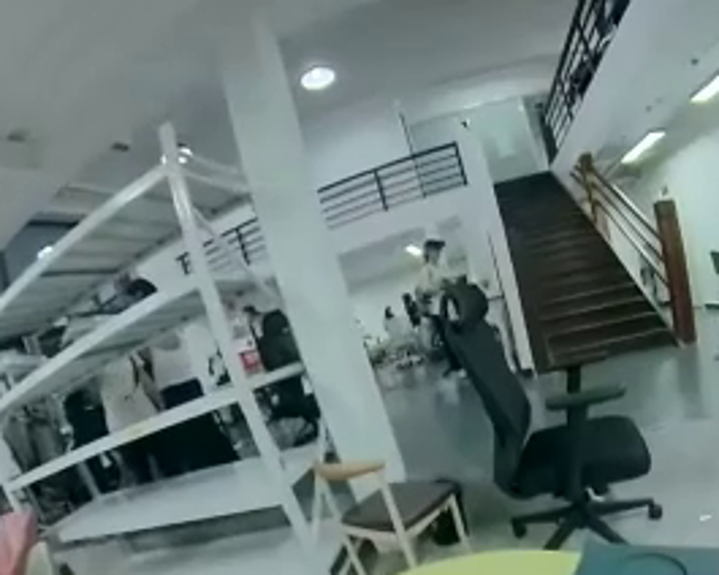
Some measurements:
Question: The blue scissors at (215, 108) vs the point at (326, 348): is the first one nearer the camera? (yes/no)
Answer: No blue scissors in this image

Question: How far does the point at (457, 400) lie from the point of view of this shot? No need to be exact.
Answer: Approx. 3.4 meters

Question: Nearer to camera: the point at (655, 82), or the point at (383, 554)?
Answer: The point at (383, 554)

